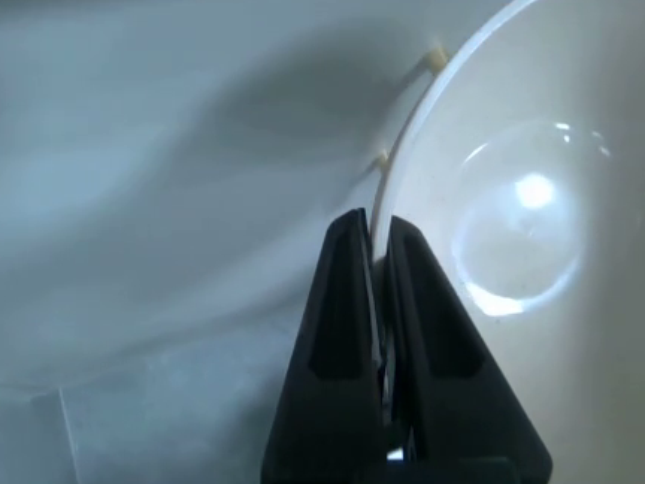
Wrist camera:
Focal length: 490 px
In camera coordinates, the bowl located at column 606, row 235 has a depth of 16.7 centimeters.
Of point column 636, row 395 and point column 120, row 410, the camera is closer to point column 636, row 395.
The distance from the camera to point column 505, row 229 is 16.2 centimeters.
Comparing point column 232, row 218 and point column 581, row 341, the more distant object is point column 232, row 218.
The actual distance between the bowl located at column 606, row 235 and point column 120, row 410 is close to 76.9 centimeters.
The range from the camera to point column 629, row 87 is 14.5 centimeters.
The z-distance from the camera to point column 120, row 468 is 74.6 centimeters.
